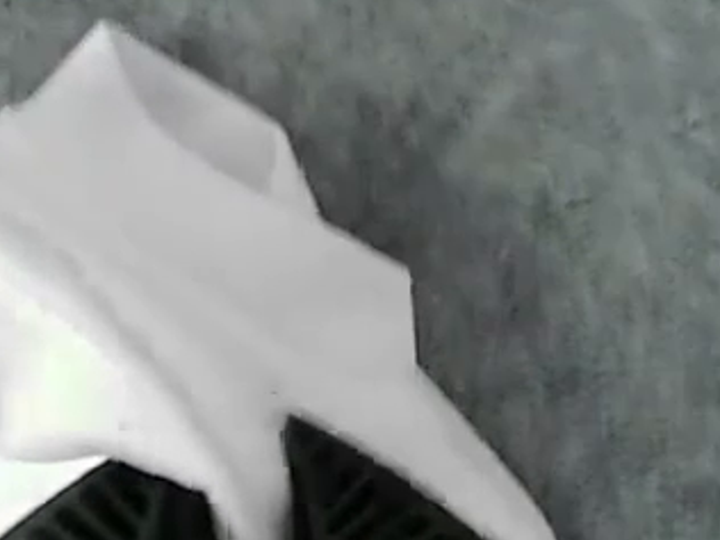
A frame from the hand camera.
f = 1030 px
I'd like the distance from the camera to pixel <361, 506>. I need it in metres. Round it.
0.11
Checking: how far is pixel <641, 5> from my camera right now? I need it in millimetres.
198
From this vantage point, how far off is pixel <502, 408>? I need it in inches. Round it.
8
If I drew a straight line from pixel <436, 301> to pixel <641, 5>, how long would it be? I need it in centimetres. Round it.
7
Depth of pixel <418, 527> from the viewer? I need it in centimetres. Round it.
11
